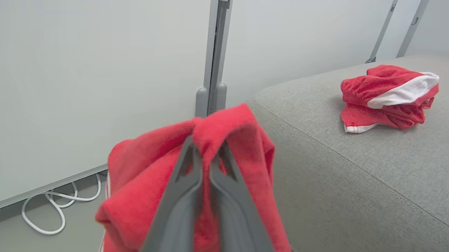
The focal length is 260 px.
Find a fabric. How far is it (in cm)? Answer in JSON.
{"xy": [387, 96], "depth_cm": 38.3}
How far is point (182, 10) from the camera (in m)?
0.63
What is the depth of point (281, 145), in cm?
46.7
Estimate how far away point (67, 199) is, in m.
0.69
